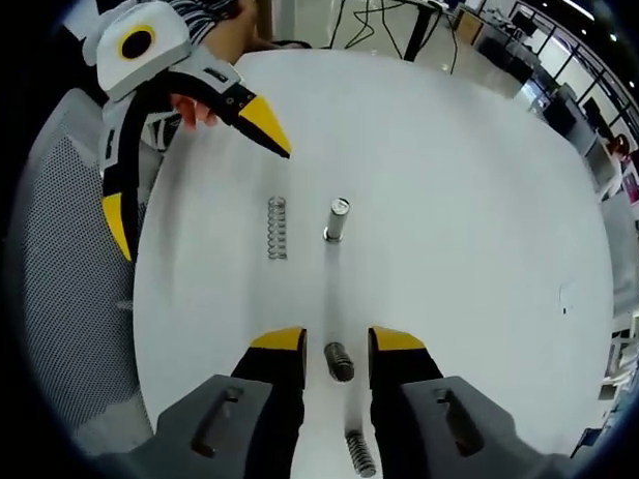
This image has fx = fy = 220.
> Find the real distance, not the image one, between the bare pin near <337, 220> and pixel <310, 216>.
a: 0.13 m
b: 0.04 m
c: 0.08 m
d: 0.06 m
d
> Find the real distance, not the image one, between pixel <498, 327> and pixel <259, 125>.
a: 0.29 m
b: 0.57 m
a
> Find the real distance, not the image one, between the loose spring near <277, 226> and pixel <368, 252>.
a: 0.14 m
b: 0.08 m
b
> Find the real distance, not the image one, between pixel <410, 302> and pixel <391, 349>.
a: 0.06 m
b: 0.11 m
b
